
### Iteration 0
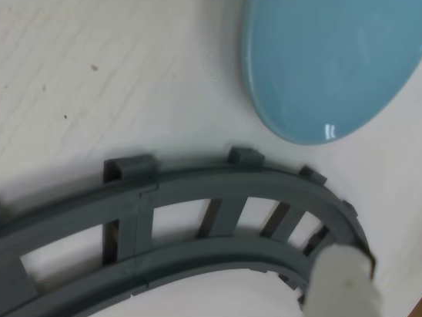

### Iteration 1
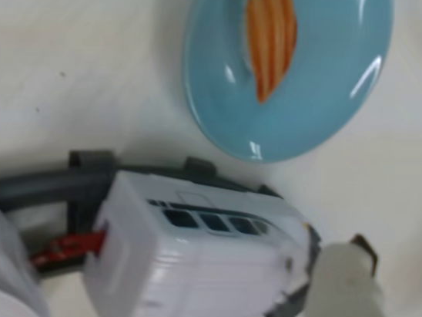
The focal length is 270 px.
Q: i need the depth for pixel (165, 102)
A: The depth is 11.6 cm.
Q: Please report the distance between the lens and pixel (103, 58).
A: About 10.3 cm from the camera.
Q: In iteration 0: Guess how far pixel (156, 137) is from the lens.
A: Depth: 8.8 cm.
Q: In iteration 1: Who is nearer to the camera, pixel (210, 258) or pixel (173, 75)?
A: Pixel (210, 258) is closer.
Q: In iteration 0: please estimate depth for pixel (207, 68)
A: It's about 9.1 cm away.
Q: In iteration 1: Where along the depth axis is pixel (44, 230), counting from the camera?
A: Depth: 10.8 cm.
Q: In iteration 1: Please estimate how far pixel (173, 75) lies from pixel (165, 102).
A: Around 1.1 cm.
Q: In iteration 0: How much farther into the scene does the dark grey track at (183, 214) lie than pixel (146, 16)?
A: About 2.7 cm.
